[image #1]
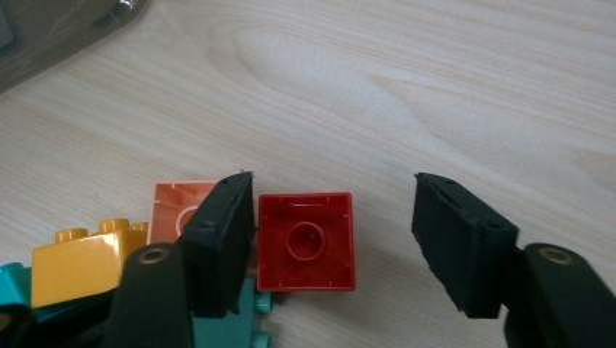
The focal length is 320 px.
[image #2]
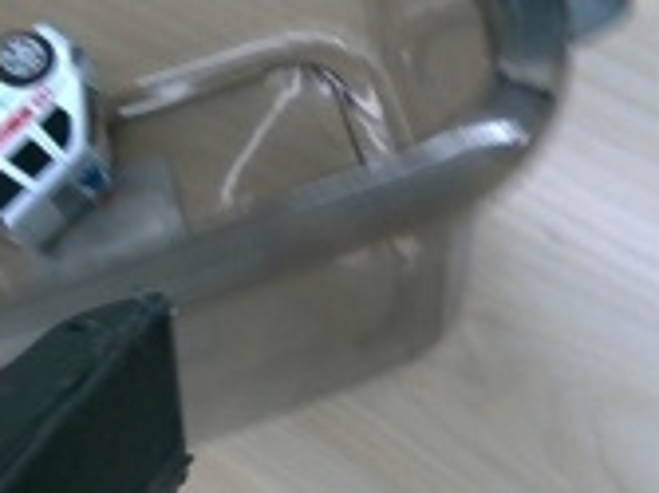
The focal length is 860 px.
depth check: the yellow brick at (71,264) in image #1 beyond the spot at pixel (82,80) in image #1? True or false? False.
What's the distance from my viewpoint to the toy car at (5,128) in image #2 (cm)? About 25.6 cm.
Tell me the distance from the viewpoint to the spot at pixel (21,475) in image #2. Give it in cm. About 6.7 cm.
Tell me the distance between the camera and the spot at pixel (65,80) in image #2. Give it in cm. About 26.1 cm.
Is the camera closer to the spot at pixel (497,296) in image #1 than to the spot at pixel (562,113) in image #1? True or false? True.
